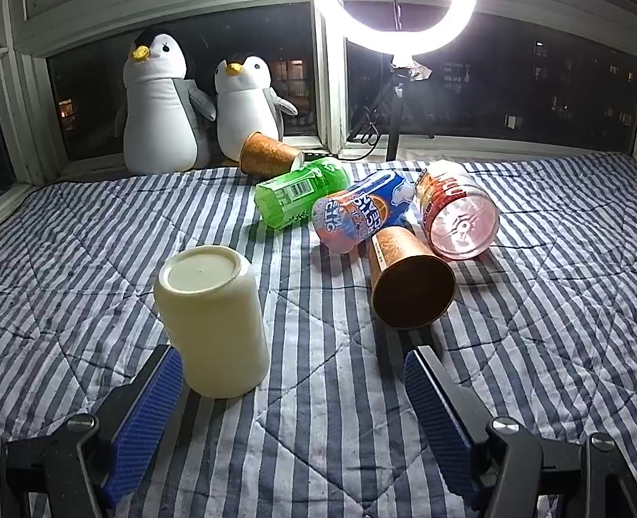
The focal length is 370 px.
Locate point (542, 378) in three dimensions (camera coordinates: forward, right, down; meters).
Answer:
(0.261, 0.195, 0.102)

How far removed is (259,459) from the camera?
0.723 ft

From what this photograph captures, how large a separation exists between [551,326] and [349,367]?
0.207 meters

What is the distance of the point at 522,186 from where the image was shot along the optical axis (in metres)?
0.553

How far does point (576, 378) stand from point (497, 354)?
8.3 centimetres

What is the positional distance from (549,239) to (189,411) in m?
0.466

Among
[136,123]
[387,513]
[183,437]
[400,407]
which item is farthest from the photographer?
[136,123]

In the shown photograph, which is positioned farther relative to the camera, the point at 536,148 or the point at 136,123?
the point at 536,148

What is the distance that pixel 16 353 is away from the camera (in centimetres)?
28.0

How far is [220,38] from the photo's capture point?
2.093 ft

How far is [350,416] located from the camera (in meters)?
0.250

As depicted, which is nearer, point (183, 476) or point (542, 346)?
point (183, 476)

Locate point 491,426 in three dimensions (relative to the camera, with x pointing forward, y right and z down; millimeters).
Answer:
(74, 42, 40)

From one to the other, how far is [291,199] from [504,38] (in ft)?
2.070

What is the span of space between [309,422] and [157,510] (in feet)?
0.413

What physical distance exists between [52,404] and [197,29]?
71.6cm

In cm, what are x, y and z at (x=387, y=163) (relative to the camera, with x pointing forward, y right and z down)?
(62.1, 12.2, -16.7)

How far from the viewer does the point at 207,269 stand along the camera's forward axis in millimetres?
246

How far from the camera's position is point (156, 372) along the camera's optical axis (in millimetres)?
97

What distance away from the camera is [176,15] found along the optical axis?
1.916 feet

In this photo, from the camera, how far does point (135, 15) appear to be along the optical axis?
54.8 centimetres

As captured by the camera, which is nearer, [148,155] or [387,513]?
[387,513]

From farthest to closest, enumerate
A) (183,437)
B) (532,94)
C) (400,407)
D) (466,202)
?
(532,94) > (466,202) > (400,407) > (183,437)
